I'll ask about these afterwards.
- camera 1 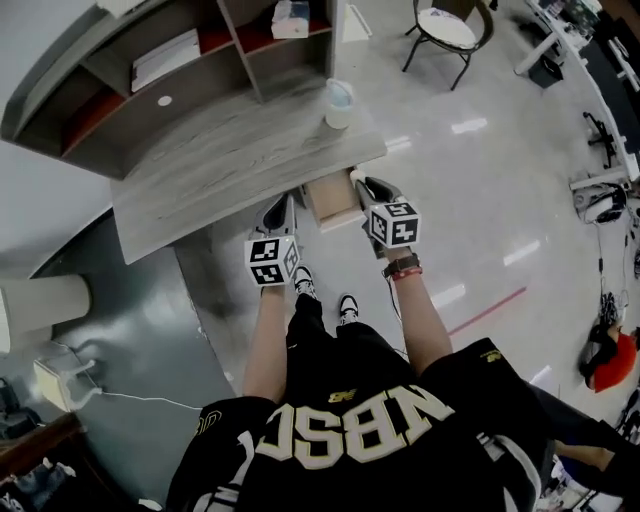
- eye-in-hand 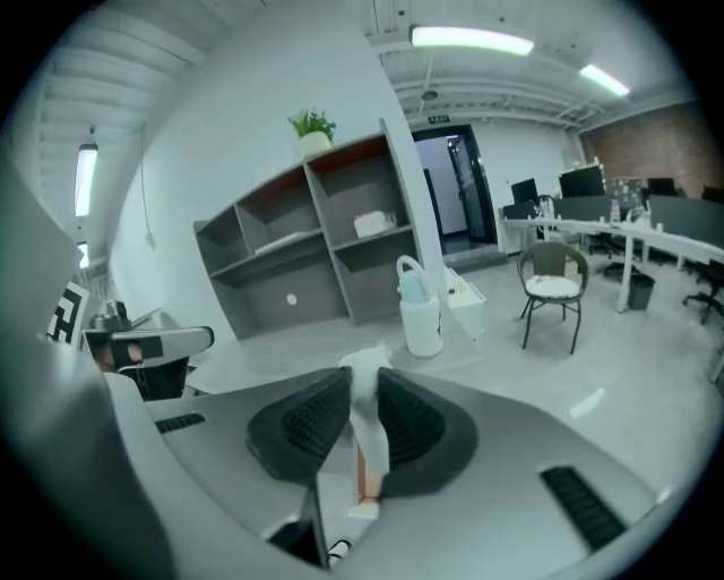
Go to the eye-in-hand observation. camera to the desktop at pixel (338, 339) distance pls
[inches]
20.6
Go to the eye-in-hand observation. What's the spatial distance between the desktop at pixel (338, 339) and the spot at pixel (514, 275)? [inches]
105.9
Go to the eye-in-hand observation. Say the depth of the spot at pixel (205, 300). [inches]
31.8
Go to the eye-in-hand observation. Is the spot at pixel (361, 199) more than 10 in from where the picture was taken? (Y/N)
Y
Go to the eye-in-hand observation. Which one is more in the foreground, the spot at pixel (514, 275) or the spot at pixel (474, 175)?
spot at pixel (514, 275)
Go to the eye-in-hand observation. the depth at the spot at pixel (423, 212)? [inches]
20.8
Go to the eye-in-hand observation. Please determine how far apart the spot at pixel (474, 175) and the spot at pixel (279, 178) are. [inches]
136.0
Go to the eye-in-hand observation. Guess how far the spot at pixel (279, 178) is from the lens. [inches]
17.9
